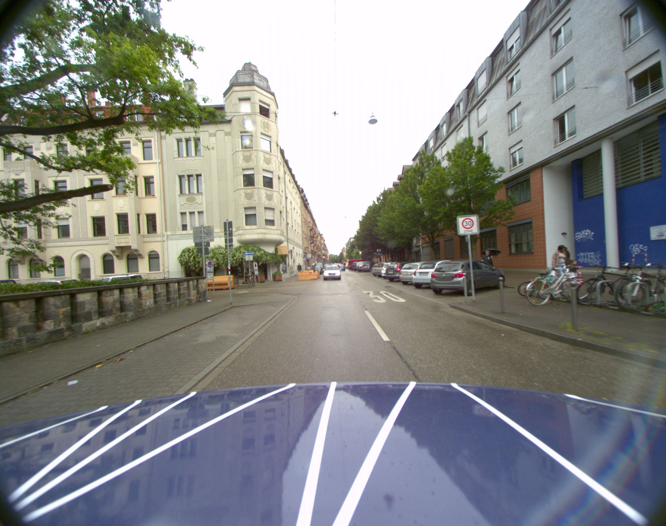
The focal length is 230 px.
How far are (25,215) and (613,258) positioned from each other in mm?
25615

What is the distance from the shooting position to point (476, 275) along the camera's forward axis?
31.5 ft

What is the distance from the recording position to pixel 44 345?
189 inches

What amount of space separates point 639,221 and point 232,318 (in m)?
18.6

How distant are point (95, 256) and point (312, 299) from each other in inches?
980

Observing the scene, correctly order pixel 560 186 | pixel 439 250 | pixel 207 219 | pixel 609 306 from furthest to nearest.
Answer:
pixel 439 250 → pixel 207 219 → pixel 560 186 → pixel 609 306

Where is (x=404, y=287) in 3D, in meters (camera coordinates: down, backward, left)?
(1.35, -14.66, -4.42)

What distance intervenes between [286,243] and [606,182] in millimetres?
26673

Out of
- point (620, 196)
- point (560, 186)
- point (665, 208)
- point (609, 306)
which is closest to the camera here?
point (609, 306)

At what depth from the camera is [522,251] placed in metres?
17.8

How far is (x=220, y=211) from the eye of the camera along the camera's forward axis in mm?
22546

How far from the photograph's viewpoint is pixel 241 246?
22492mm

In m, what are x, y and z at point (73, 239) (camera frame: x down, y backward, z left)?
(-2.51, -22.62, 25.20)

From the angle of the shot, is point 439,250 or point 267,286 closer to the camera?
point 267,286

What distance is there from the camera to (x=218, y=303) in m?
10.5

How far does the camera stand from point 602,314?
5551 millimetres

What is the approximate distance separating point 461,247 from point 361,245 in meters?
22.4

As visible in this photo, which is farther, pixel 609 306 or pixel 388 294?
pixel 388 294

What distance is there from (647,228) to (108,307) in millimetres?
21173

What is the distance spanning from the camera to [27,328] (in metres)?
4.56

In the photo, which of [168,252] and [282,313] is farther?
[168,252]

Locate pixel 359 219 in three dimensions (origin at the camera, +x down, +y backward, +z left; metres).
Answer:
(-8.57, -44.06, -4.73)

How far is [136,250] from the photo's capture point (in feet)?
72.0
